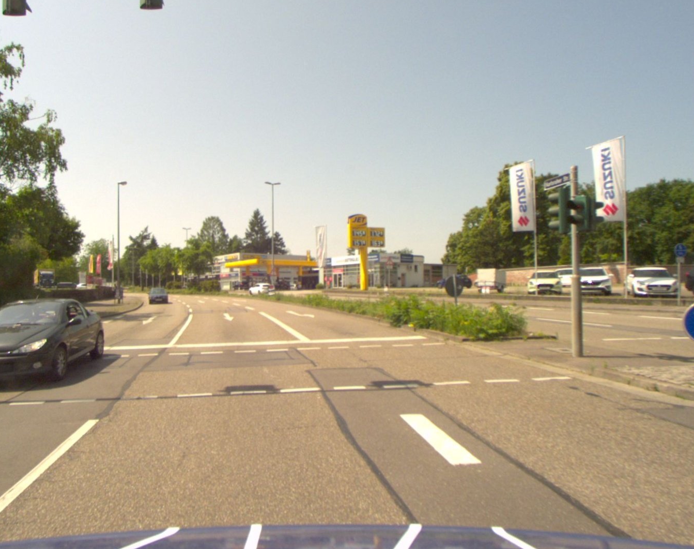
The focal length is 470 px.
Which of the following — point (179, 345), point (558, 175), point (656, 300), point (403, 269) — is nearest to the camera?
point (179, 345)

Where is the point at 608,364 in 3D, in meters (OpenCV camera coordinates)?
(4.50, 1.62, 9.47)

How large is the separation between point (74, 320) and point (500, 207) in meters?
72.8

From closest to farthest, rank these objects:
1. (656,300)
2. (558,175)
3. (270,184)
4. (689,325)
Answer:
(689,325)
(656,300)
(270,184)
(558,175)

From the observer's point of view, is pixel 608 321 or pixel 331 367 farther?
pixel 608 321

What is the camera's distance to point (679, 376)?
8.24 metres

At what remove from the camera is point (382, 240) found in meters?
51.3

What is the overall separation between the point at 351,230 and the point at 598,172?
2646 centimetres

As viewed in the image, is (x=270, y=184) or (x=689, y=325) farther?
(x=270, y=184)

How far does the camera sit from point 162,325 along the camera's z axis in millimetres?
18544

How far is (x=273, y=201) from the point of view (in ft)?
136

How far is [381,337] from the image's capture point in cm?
1391

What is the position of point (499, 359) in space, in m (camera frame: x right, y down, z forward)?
(2.90, 1.73, 10.17)

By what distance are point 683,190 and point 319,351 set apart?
319 ft

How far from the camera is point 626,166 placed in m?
25.8

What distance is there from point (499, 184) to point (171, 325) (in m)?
66.8

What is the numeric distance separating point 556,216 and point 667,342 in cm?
532

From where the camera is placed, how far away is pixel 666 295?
83.9 ft

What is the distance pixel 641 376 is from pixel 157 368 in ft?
27.2

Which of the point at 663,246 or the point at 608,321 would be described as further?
the point at 663,246

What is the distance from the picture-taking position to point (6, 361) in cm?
634

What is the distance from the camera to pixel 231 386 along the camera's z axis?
7.40 meters

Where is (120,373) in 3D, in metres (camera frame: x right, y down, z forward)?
(-4.39, 1.91, 8.31)
